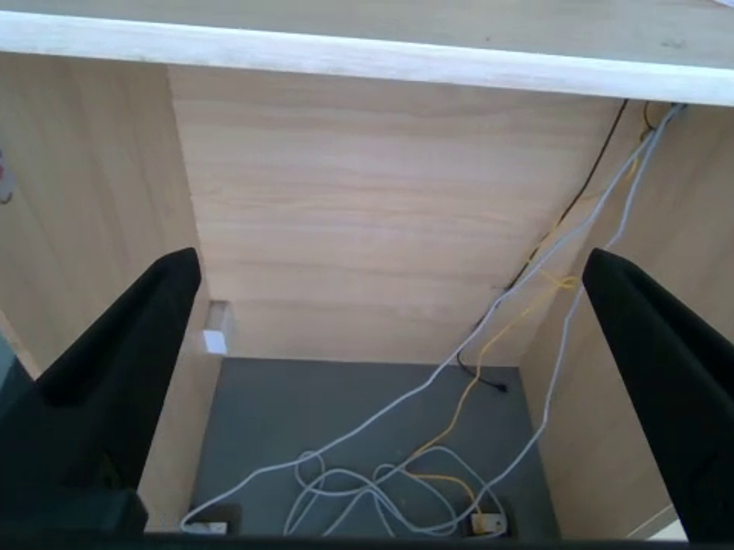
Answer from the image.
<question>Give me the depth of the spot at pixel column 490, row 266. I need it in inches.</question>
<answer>approx. 40.0 inches</answer>
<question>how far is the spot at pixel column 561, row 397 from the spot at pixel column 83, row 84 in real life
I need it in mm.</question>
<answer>approx. 983 millimeters</answer>
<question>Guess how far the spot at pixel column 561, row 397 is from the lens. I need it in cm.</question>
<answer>approx. 103.9 centimeters</answer>
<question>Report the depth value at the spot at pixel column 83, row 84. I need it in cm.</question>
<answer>approx. 49.2 centimeters</answer>
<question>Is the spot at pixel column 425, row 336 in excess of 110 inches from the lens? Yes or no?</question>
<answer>no</answer>
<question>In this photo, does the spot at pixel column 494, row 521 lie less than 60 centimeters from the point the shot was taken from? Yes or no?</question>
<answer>no</answer>
